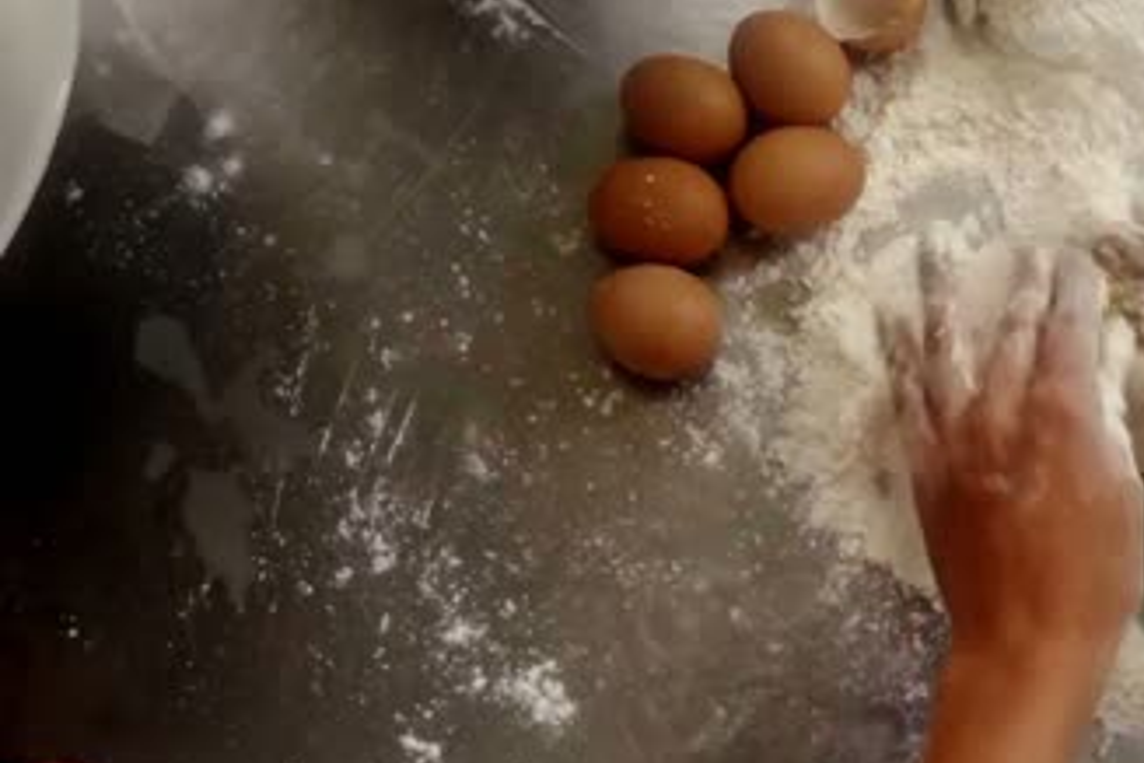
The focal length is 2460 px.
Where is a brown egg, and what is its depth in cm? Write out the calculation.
Position in the image: (659, 211)
Opposite edges: (592, 201), (725, 225)
Span in the image = sqrt((725 - 592)^2 + (225 - 201)^2) = 135 px
Physical span ≈ 5.4 cm
Distance from the camera = focal length * physical span / span in the image = 2460 * 5.4 / 135 = 98.4 cm
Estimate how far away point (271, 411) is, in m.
0.992
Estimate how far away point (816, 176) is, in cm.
99.2
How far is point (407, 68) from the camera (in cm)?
104.1
